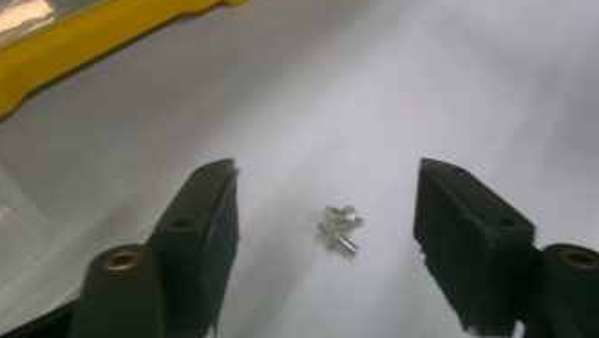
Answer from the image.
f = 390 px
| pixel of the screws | [339, 228] |
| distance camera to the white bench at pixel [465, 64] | 21.4 centimetres |
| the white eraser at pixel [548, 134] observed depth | no white eraser visible |
